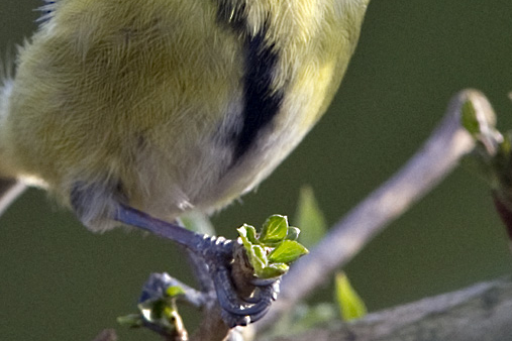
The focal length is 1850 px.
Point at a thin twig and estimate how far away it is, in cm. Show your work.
Location: (382, 205)
Edge pixels: (273, 314), (487, 104)
Size in the image = sqrt((487 - 273)^2 + (314 - 104)^2) = 300 px
Actual size: about 4.2 cm
Distance = focal length * actual size / size in the image = 1850 * 4.2 / 300 = 25.9 cm
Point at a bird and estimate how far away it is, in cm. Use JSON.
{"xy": [169, 12], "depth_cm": 23.7}
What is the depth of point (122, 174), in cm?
25.4
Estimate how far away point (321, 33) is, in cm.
24.2
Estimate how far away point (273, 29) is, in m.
0.24
